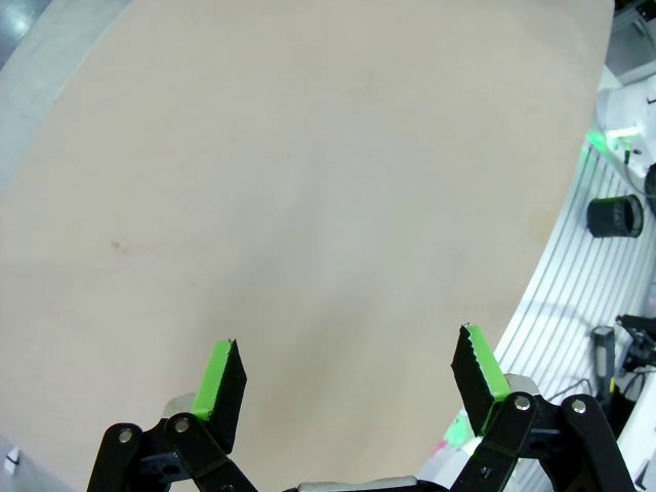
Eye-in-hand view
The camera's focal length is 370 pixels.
In this image, the depth of the surface at (367, 23) is roughly 39cm.
The z-distance from the camera to the surface at (163, 55) is 35cm.
By my estimate, the surface at (621, 245) is 63cm from the camera.
Looking through the camera, the surface at (363, 178) is about 39cm away.
